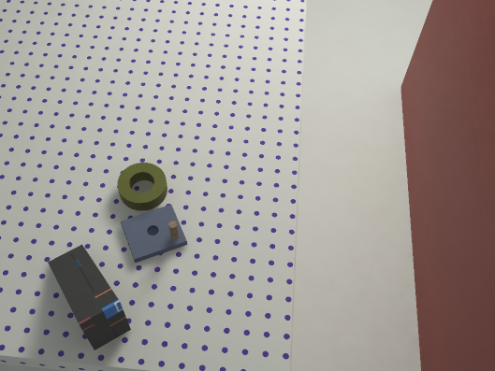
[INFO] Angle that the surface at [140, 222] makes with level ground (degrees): 0
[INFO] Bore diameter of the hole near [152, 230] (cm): 1.4
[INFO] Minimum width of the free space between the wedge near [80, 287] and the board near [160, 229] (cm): 4.3
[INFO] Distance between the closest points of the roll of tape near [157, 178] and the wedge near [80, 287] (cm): 7.5
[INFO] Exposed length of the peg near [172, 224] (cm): 3.0
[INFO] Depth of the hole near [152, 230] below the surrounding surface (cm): 0.6
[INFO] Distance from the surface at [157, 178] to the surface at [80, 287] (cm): 18.3
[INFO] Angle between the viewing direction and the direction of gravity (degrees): 34
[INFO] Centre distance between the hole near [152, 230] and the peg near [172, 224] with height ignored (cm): 2.9
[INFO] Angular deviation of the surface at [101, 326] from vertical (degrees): 0
